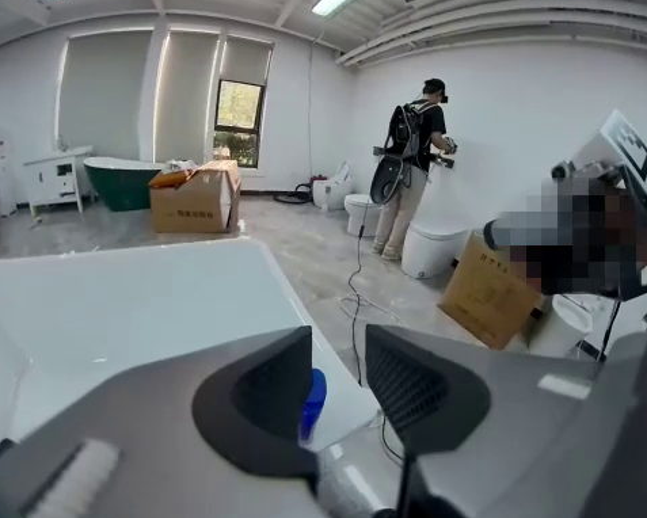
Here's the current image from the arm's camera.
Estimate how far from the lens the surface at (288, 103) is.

286.0 cm

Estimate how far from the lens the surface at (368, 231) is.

237.1 cm

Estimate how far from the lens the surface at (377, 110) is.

267.0 cm

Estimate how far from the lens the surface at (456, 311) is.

132.9 cm

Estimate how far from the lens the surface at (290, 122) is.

303.7 cm

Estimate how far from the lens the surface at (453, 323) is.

133.9 cm

